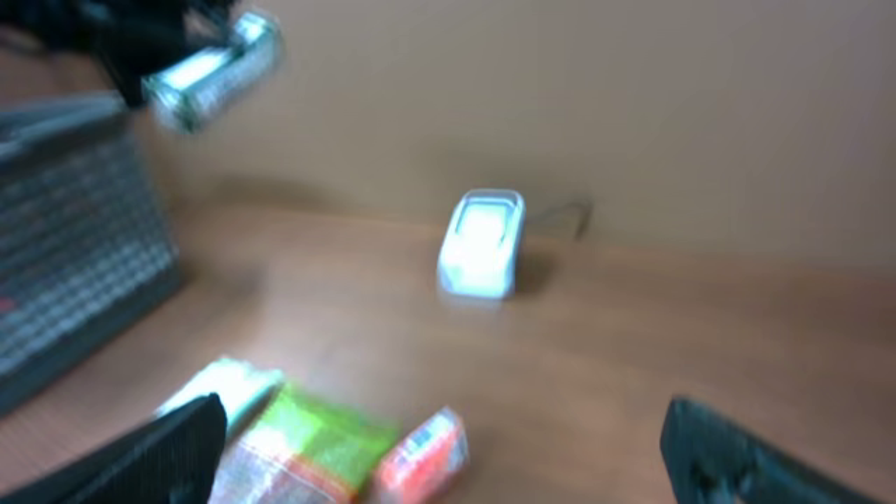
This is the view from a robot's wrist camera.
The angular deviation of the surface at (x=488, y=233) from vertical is 71°.
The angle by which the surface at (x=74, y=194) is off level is 84°.
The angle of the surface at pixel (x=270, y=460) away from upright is 82°.
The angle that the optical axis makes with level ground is 32°.
